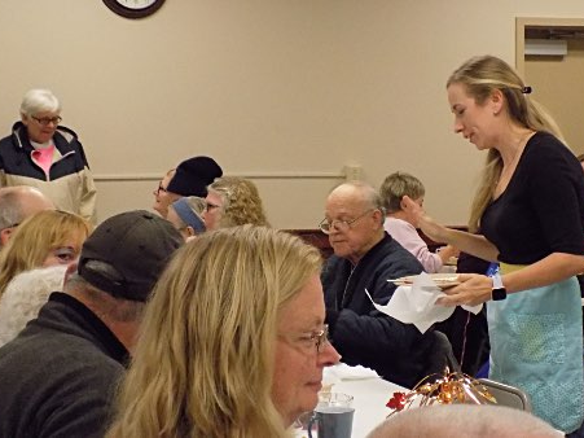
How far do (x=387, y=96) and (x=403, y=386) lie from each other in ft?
13.0

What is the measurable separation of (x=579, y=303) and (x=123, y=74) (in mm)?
4239

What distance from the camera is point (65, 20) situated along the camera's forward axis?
6393mm

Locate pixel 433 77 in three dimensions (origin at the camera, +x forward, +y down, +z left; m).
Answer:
(7.07, -1.06, -1.05)

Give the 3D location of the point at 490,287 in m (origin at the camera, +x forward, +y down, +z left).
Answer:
(2.92, 0.21, -0.61)

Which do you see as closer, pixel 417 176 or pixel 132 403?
pixel 132 403

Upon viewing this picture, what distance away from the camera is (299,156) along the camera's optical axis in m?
6.84

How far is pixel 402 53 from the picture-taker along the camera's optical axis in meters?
6.98

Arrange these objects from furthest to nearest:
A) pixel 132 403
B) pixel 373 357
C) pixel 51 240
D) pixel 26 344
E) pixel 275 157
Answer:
1. pixel 275 157
2. pixel 373 357
3. pixel 51 240
4. pixel 26 344
5. pixel 132 403

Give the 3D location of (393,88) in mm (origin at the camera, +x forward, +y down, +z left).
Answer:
(6993, -959, -744)

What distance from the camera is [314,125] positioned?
685 centimetres

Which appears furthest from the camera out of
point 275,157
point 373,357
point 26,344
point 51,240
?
point 275,157

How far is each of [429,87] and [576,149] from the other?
4.52 feet

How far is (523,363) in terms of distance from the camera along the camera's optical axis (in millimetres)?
3021

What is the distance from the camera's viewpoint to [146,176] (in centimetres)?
656

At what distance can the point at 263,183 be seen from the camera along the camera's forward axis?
6.74 metres

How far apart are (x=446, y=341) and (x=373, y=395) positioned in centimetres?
64

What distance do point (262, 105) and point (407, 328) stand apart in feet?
11.9

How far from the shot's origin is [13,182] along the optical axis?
5.95 metres

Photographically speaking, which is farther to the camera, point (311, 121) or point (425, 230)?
point (311, 121)

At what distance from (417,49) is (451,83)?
3.95 meters

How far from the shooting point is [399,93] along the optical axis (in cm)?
701

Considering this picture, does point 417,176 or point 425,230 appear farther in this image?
point 417,176
